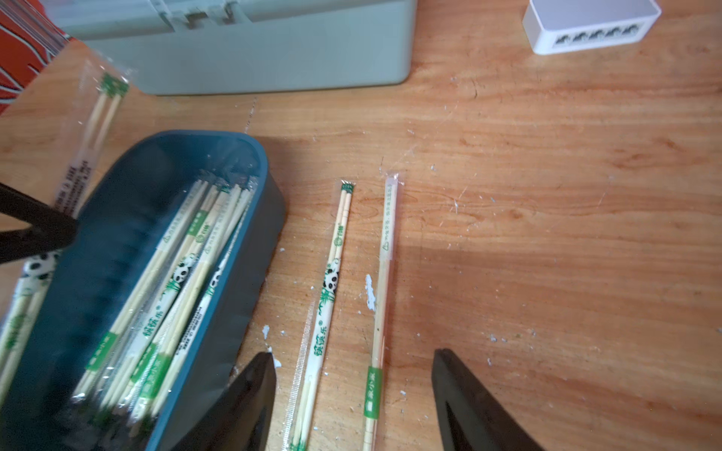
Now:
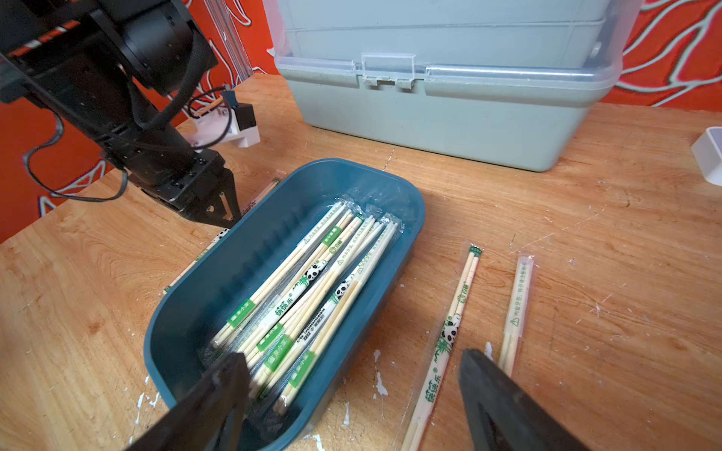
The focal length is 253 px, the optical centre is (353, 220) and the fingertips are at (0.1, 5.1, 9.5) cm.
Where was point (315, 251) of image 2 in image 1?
[181, 246]
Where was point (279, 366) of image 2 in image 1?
[161, 388]
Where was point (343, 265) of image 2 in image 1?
[213, 252]
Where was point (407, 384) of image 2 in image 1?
[298, 346]
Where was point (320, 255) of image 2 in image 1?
[187, 249]
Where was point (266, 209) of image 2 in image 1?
[99, 222]
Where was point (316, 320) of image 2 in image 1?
[194, 323]
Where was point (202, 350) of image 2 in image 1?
[61, 414]
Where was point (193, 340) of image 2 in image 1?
[46, 408]
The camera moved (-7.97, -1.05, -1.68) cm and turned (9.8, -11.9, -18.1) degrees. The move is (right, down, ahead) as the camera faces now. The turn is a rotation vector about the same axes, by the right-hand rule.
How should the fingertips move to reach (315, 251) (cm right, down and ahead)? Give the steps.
In image 1: (181, 246)
Lens distortion: small
With the camera's turn undone = (181, 246) rotated by (-9.8, 11.9, 18.1) degrees = (241, 242)
Disparity in x = 241 - 315 = -74 px
Pixels from centre = 241 - 353 = -112 px
Depth = (focal length · move right - pixels from centre · move ahead) / disparity = (253 · (-7.97) - (-112) · (-1.68)) / (-74) = (-2016.41 - 188.16) / (-74) = -2204.57 / (-74) = 29.8 cm
Right of the camera ≈ -4.5 cm
Down from the camera ≈ 3.4 cm
From the fingertips = (right, down, depth) - fingertips = (-4.5, 3.4, 29.8) - (0.1, 5.1, 9.5) = (-4.6, -1.7, 20.3) cm
Would closing now pinch that exact spot? no
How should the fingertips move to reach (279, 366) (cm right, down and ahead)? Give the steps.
In image 1: (161, 388)
Lens distortion: small
With the camera's turn undone = (161, 388) rotated by (-9.8, 11.9, 18.1) degrees = (173, 365)
Disparity in x = 173 - 279 = -106 px
Pixels from centre = 173 - 353 = -180 px
Depth = (focal length · move right - pixels from centre · move ahead) / disparity = (253 · (-7.97) - (-180) · (-1.68)) / (-106) = (-2016.41 - 302.4) / (-106) = -2318.81 / (-106) = 21.9 cm
Right of the camera ≈ -6.4 cm
Down from the camera ≈ 11.8 cm
From the fingertips = (right, down, depth) - fingertips = (-6.4, 11.8, 21.9) - (0.1, 5.1, 9.5) = (-6.5, 6.7, 12.4) cm
Would closing now pinch that exact spot? no
